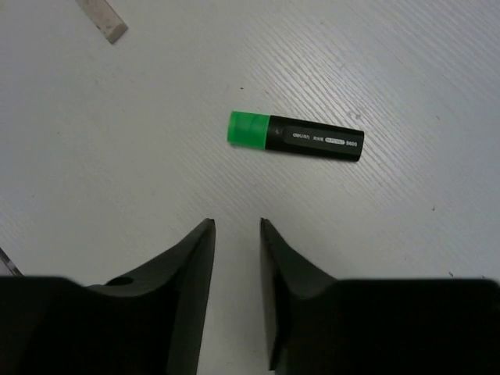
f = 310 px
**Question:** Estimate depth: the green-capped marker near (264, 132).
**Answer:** 24 cm.

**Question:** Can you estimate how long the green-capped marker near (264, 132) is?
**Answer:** 10 cm.

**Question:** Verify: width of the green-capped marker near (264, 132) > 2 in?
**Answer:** Nope.

